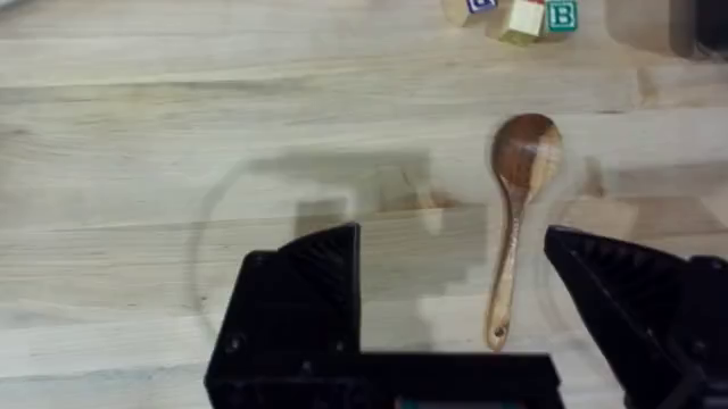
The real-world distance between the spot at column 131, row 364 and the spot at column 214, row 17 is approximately thirty-five centimetres.
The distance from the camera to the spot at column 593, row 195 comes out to forty-four centimetres.
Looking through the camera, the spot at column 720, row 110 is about forty-five centimetres away.
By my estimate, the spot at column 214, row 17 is forty-one centimetres from the camera.
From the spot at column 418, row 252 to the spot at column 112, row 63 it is thirty-six centimetres.
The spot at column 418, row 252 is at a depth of forty-two centimetres.
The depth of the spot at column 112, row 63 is forty-one centimetres.
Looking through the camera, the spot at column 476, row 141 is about forty-three centimetres away.
